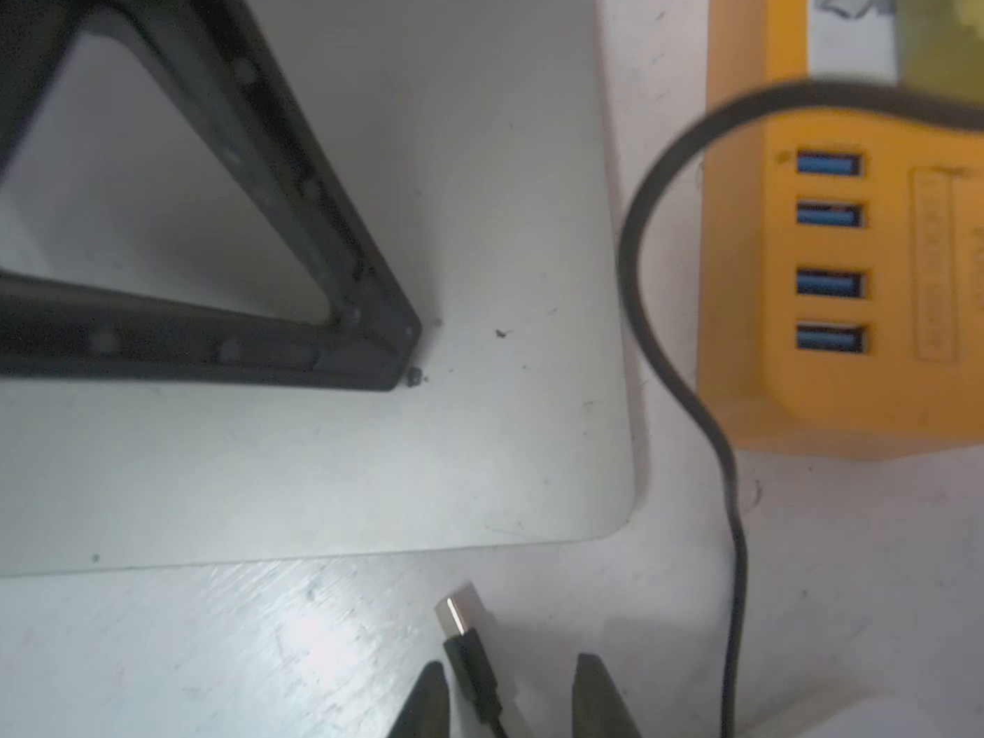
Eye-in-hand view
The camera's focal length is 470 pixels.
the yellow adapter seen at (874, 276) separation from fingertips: 104 mm
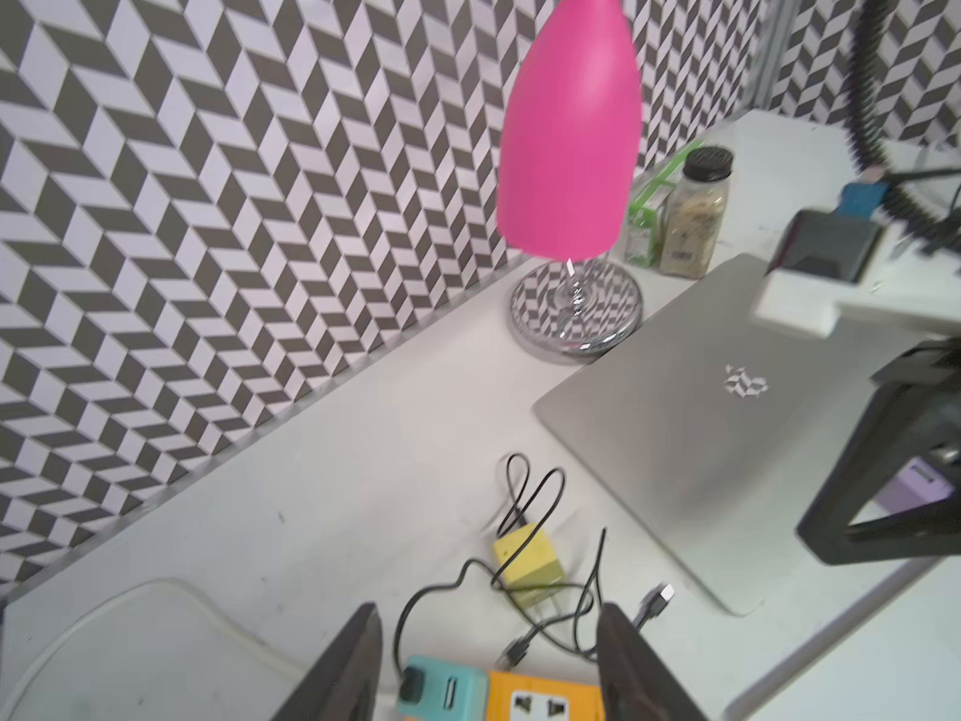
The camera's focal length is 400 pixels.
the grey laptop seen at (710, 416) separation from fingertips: 309 mm
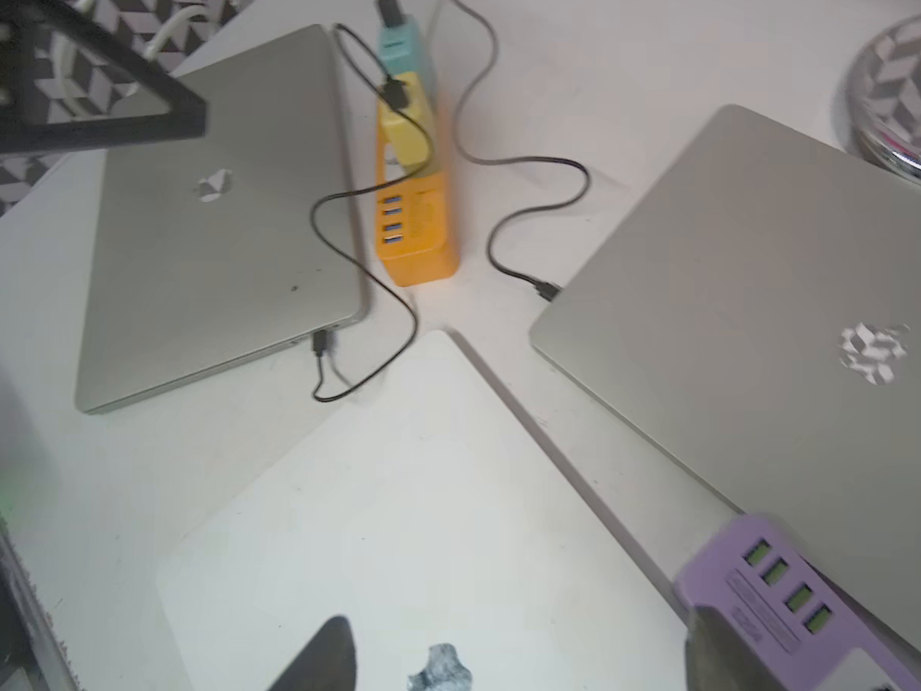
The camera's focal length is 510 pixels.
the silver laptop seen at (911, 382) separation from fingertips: 274 mm
